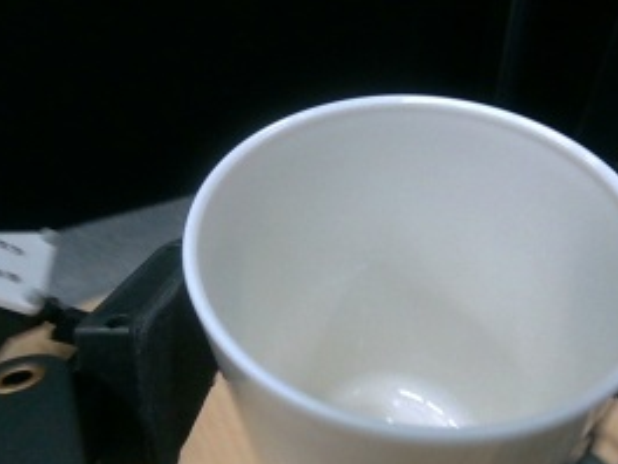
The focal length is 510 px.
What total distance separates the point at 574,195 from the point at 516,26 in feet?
4.651

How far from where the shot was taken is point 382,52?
3.835 ft

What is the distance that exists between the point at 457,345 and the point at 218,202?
8.3cm

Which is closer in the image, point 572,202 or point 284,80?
point 572,202

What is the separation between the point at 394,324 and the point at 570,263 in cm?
6.1

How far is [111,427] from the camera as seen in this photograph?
7.1 centimetres

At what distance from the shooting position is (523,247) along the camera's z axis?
101 millimetres

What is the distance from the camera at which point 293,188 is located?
0.326ft

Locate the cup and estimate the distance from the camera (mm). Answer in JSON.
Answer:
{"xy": [420, 312], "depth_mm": 137}

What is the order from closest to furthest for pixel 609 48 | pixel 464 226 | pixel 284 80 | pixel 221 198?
pixel 221 198 < pixel 464 226 < pixel 284 80 < pixel 609 48

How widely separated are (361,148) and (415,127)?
0.012 meters

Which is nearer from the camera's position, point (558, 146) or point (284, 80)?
point (558, 146)

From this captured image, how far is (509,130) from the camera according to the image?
92 millimetres

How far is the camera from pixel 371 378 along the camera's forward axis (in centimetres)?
15.3

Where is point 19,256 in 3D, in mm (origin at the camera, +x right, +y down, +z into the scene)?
(-145, 13, 269)

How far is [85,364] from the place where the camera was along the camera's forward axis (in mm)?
68

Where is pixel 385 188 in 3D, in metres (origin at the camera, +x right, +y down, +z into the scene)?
(0.017, -0.010, 0.112)

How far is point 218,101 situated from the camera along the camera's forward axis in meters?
1.013
